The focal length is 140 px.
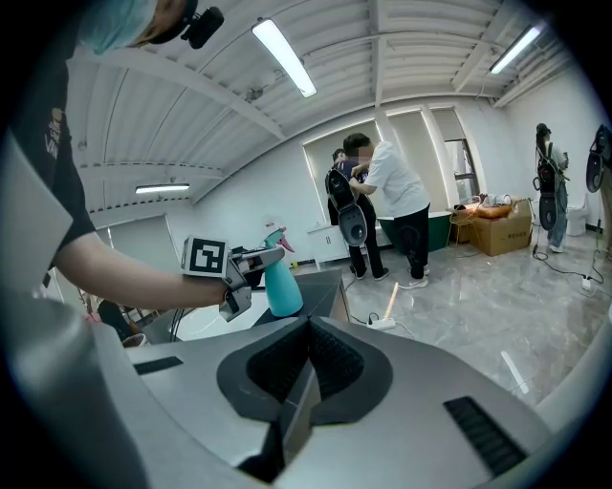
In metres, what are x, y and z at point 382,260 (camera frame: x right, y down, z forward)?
(1.215, 0.243, 2.236)

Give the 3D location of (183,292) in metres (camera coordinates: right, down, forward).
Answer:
(-0.200, 0.075, 0.182)

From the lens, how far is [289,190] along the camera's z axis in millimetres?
3050

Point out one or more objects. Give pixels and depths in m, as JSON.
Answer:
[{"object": "bottle", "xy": [281, 279], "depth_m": 0.327}]

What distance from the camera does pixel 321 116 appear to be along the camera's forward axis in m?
2.200

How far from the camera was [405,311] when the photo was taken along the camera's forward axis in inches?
42.39

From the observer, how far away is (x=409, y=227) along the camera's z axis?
3.852ft

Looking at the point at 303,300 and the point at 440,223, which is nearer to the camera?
the point at 303,300

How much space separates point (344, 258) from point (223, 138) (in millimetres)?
3286

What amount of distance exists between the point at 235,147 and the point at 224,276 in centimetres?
344.3

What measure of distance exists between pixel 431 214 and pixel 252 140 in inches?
141.21

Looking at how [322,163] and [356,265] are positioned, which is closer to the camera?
[356,265]

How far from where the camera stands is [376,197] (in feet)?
8.557

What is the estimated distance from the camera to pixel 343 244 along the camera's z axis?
8.096ft

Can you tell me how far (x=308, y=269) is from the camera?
3.025 metres

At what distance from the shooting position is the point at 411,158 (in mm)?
2150

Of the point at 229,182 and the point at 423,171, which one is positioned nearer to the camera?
the point at 423,171

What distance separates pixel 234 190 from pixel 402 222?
12.475 ft
